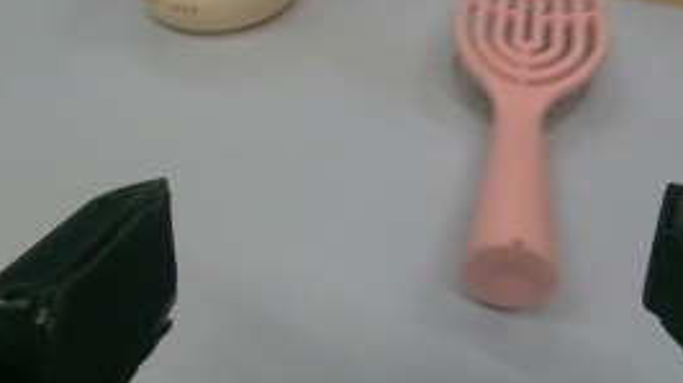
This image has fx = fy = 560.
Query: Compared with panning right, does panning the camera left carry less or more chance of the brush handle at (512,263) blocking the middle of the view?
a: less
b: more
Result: a
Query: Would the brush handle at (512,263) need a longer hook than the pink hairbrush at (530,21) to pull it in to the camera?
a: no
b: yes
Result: a
